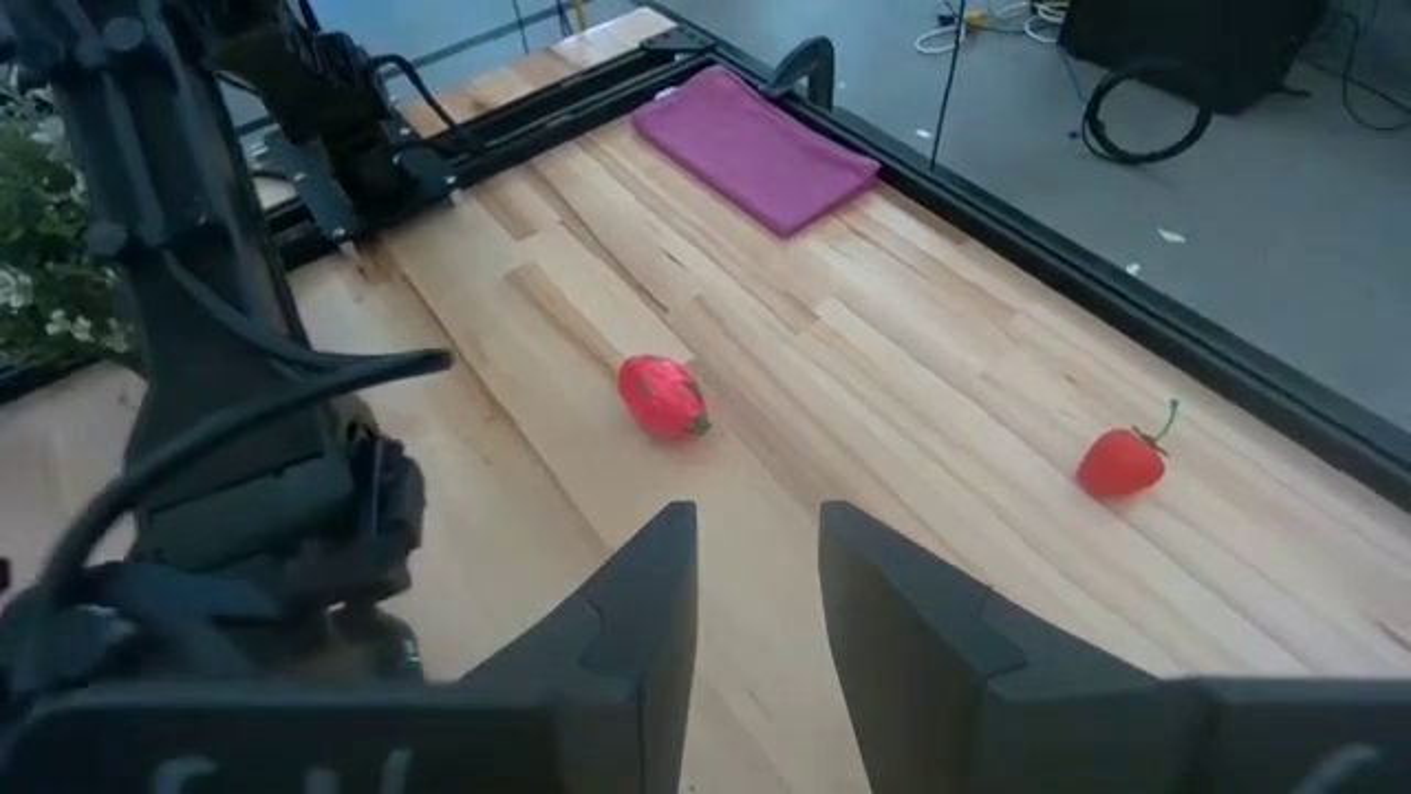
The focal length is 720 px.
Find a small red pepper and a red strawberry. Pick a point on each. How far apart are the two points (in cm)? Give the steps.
Small red pepper: at (658, 389), depth: about 46.2 cm
Red strawberry: at (1125, 466), depth: about 42.6 cm
Gap across the image: about 28.6 cm
Depth gap = 46.2 - 42.6 = 3.6 cm
Total distance = sqrt(gap across the image^2 + depth gap^2) = sqrt(28.6^2 + 3.6^2) = 28.8 cm
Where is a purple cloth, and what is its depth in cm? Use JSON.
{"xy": [752, 153], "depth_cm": 66.3}
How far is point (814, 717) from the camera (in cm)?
37.8
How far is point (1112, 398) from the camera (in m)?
0.49
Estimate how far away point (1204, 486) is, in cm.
44.4
